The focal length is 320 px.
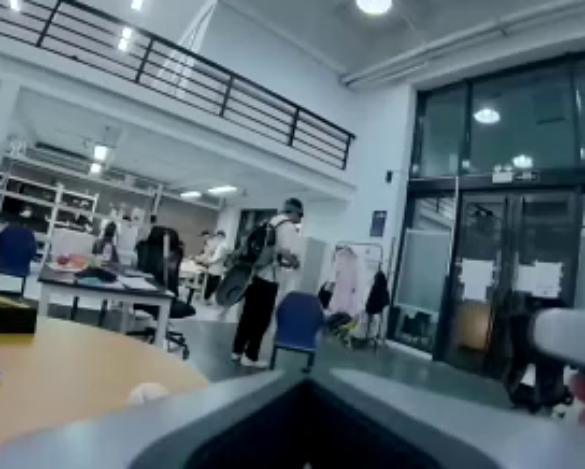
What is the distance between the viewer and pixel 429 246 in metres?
4.527

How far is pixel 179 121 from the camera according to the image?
12.565 feet

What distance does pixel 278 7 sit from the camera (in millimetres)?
4328

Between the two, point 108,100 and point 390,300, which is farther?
point 390,300

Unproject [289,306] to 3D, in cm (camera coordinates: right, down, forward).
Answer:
(-3.1, 63.3, 281.9)

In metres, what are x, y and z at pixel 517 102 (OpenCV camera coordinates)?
(3.132, -1.821, 3.714)

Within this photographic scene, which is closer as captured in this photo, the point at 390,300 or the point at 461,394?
the point at 461,394

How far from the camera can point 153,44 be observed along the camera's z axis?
368.5 centimetres

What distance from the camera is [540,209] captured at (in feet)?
11.126

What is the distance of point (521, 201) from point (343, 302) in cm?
288.4

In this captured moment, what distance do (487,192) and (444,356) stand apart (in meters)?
2.329

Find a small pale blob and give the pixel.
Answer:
(145, 394)

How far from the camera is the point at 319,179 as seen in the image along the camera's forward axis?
5.212 m

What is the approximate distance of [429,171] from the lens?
4.693 metres

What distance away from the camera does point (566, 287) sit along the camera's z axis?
302.3 cm

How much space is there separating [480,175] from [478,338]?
7.241ft

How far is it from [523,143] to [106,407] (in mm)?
4840
